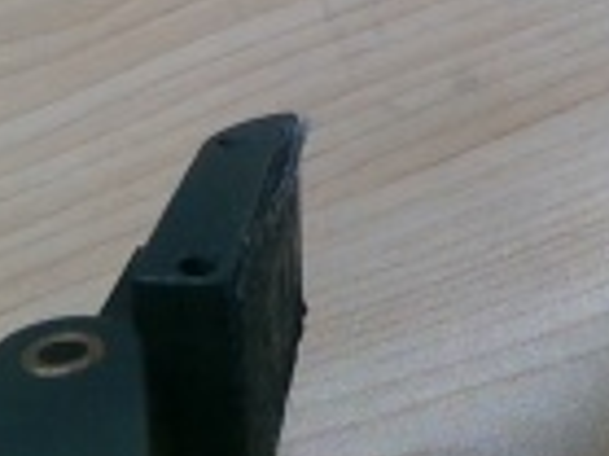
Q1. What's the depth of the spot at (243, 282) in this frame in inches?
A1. Roughly 3.0 in.

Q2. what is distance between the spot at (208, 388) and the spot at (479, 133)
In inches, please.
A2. Roughly 4.7 in in a straight line.

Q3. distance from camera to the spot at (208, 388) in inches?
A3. Around 3.0 in.

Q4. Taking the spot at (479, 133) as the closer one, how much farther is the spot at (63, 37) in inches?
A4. About 1.3 in further away.

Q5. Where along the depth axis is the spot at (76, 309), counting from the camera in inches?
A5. The camera is 7.1 in from the spot at (76, 309).

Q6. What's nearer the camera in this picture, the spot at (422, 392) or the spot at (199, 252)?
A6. The nearer one is the spot at (199, 252).

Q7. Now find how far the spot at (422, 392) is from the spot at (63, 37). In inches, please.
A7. Somewhere around 4.6 in.

